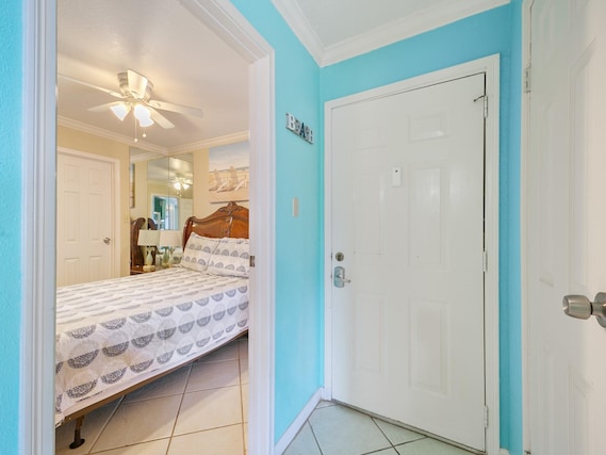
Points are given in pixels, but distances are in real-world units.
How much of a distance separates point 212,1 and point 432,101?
46.9 inches

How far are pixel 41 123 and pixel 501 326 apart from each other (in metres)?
1.89

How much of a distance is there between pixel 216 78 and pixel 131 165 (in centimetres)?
247

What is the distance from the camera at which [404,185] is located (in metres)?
1.48

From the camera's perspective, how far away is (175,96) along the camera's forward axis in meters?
2.50

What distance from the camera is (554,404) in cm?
83

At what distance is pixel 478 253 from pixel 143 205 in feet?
14.2

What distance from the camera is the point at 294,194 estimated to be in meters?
1.46

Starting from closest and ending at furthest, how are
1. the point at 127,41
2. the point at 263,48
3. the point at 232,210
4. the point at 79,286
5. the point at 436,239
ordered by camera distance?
the point at 263,48
the point at 436,239
the point at 127,41
the point at 79,286
the point at 232,210

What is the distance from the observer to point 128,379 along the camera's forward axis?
1.52 meters

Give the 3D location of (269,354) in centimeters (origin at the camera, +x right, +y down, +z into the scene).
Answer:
(-16, 63, 123)

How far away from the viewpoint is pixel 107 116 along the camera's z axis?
2996mm

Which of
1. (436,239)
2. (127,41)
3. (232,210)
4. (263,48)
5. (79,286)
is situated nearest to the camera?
(263,48)

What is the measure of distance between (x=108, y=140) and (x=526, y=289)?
15.4 feet

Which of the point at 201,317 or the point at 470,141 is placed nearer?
the point at 470,141

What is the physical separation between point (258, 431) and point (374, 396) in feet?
2.51

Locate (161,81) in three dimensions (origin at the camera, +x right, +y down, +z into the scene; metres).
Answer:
(-1.28, -1.32, 2.23)

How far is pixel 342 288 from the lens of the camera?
1673 millimetres

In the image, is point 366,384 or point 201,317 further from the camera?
point 201,317

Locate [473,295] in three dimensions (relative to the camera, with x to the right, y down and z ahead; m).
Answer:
(0.91, 0.36, 1.32)

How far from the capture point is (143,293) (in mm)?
2100

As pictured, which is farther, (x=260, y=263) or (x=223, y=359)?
(x=223, y=359)

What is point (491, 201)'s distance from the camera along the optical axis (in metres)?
1.28
